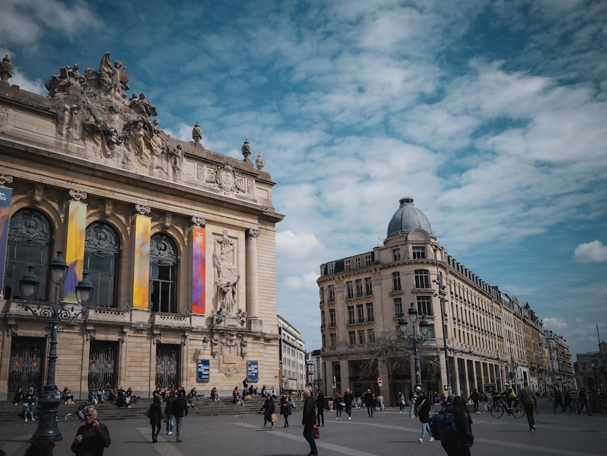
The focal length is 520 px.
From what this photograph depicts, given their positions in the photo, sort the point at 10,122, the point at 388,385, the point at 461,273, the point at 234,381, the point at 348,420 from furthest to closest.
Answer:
the point at 461,273 > the point at 388,385 > the point at 234,381 > the point at 10,122 > the point at 348,420

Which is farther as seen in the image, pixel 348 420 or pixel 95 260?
pixel 95 260

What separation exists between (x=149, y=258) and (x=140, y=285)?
7.01 feet

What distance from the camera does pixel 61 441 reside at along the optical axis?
16.4 metres

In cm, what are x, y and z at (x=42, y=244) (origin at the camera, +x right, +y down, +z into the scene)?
(-1606, 101, 3220)

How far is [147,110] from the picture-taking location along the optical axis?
38.4m

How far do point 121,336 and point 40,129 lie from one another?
13798 mm

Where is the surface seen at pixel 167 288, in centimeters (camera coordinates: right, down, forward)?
(-977, 437, 3760)

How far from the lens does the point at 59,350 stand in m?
30.0

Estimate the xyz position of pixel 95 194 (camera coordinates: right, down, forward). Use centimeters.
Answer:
(-1352, -217, 3395)

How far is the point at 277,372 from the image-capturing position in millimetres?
41438

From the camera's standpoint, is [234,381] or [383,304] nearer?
[234,381]

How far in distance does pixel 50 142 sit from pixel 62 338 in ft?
39.8

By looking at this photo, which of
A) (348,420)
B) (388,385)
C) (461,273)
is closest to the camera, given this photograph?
(348,420)

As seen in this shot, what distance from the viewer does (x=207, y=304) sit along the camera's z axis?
38.2m

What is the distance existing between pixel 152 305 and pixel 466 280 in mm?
47316

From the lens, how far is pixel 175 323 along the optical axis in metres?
35.6

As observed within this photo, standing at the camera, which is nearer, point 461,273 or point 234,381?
point 234,381

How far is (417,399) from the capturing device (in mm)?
18075

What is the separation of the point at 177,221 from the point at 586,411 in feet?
100

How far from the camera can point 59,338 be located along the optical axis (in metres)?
30.2

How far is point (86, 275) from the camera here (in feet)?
61.7

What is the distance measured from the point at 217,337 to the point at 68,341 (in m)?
10.2
